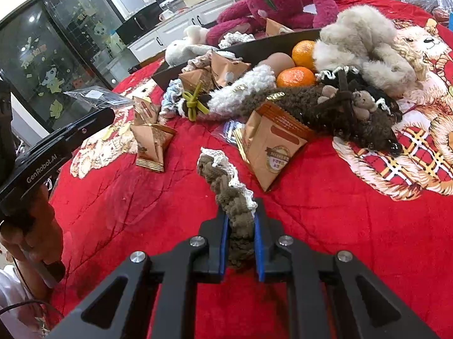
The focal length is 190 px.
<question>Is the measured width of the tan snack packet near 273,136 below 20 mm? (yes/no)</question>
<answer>No.</answer>
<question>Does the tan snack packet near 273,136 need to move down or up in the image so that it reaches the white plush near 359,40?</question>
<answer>Up.</answer>
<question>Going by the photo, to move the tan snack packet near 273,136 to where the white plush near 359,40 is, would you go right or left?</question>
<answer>Right.</answer>
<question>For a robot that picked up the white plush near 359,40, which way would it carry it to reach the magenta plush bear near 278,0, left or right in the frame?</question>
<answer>Left.</answer>
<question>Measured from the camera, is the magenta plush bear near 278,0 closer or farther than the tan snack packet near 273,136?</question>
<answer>Farther.</answer>
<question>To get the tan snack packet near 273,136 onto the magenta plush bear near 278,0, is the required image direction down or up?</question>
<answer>Up.</answer>
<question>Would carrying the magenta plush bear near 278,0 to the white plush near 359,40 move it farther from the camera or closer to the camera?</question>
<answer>Closer.</answer>
